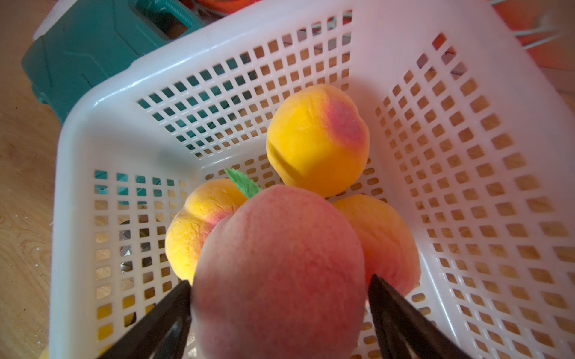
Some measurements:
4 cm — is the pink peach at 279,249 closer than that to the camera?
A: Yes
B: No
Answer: B
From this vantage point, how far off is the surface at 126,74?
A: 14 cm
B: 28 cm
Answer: A
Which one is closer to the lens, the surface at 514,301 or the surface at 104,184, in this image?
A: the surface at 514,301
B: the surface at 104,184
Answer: A
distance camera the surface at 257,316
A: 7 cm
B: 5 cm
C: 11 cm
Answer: A
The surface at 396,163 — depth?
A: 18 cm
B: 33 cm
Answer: A
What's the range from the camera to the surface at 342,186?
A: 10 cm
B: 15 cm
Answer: B
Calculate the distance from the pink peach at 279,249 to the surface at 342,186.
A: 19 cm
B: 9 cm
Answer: B
